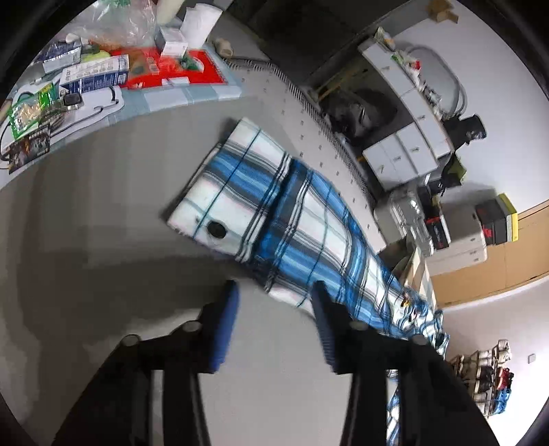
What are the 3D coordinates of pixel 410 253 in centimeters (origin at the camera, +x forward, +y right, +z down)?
(43.5, 33.0, 4.4)

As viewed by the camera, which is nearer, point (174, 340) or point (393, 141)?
point (174, 340)

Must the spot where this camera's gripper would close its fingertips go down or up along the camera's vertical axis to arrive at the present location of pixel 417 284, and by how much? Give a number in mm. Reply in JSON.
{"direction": "down", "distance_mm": 85}

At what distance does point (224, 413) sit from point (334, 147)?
137.0cm

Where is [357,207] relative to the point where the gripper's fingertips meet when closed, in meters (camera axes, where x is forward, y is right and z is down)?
(1.010, 0.471, -0.194)

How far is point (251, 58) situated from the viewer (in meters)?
1.042

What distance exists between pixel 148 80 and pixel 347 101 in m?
1.353

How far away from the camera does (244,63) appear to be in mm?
970

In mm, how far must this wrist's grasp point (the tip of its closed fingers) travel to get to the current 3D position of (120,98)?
316

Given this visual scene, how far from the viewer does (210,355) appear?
0.205 feet

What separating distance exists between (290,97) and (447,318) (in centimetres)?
258.3

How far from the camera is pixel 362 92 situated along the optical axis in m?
1.278

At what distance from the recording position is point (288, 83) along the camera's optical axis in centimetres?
118.0

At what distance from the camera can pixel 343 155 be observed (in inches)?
49.35

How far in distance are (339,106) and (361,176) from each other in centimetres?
52.5

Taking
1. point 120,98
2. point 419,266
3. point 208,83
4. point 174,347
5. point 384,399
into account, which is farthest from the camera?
point 419,266

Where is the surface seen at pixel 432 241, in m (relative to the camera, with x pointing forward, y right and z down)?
(1.027, 0.957, 0.041)

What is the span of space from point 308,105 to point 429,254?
1.250m

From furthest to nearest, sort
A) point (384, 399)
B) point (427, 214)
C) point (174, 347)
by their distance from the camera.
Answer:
point (427, 214), point (174, 347), point (384, 399)

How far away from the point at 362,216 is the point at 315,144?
49.5cm

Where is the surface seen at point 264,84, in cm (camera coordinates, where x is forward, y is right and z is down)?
(100.6, -5.7, -87.3)

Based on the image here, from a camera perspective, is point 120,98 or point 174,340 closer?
point 174,340

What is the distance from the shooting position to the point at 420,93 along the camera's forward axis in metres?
0.793

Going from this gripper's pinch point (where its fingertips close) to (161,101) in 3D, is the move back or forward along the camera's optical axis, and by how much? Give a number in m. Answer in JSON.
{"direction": "forward", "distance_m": 0.102}

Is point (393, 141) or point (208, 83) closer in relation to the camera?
point (208, 83)

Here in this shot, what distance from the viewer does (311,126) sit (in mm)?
1133

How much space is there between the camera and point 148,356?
56 mm
